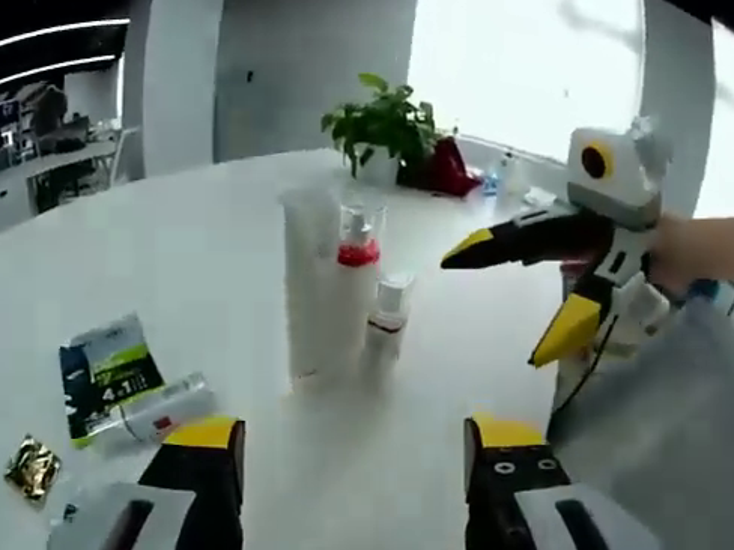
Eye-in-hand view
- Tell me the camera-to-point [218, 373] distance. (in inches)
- Approximately 11.0 inches.
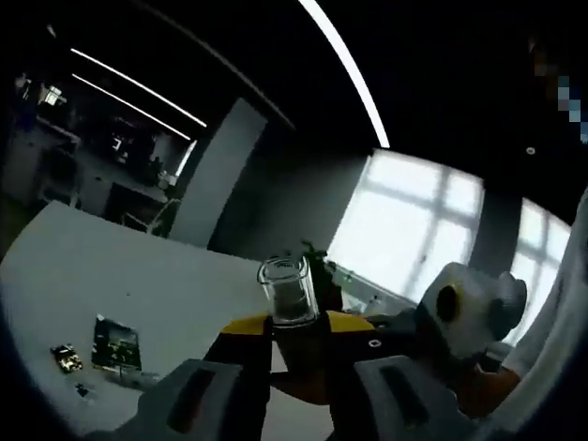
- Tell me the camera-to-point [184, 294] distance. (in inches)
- Approximately 24.3 inches.
